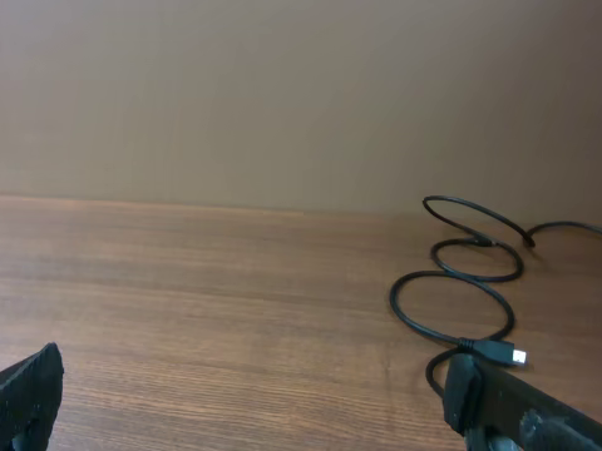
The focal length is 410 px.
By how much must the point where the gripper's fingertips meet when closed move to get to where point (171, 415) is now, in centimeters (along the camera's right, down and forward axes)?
(-8.6, 10.6, 19.7)

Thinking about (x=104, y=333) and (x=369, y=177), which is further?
(x=369, y=177)

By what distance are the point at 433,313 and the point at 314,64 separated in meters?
0.347

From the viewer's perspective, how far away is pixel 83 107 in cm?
57.5

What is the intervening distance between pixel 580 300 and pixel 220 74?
509 millimetres

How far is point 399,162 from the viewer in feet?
1.972

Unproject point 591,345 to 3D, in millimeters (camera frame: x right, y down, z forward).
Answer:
(265, 110, 400)

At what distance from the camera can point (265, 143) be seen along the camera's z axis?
1.949ft

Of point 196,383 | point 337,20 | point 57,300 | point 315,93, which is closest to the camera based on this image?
point 196,383

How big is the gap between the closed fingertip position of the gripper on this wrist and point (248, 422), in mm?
227

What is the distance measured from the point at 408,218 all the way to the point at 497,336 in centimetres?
26.1

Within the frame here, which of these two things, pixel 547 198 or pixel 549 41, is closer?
pixel 549 41

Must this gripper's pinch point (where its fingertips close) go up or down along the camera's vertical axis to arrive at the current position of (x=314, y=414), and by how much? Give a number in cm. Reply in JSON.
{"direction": "down", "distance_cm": 10.6}

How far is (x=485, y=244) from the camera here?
567 mm

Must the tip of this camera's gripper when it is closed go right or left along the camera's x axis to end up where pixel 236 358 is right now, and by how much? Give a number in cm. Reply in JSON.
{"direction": "left", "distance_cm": 4.6}

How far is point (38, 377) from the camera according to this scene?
0.079 meters

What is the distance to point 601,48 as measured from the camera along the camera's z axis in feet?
1.742

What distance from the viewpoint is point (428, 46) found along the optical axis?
1.756 ft

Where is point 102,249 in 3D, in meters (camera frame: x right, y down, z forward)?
(-0.254, 0.031, 0.497)

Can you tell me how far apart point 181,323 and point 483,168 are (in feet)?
1.526

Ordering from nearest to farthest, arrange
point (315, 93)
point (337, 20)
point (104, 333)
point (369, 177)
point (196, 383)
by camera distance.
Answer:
point (196, 383), point (104, 333), point (337, 20), point (315, 93), point (369, 177)

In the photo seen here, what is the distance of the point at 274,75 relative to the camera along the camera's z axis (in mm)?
553

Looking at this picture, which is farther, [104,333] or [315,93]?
[315,93]

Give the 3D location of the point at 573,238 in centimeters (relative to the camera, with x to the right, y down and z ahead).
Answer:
(37.7, 1.8, 60.3)

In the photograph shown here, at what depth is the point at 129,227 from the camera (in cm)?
55.5

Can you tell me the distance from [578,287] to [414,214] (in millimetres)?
221

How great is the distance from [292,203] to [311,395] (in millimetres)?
355
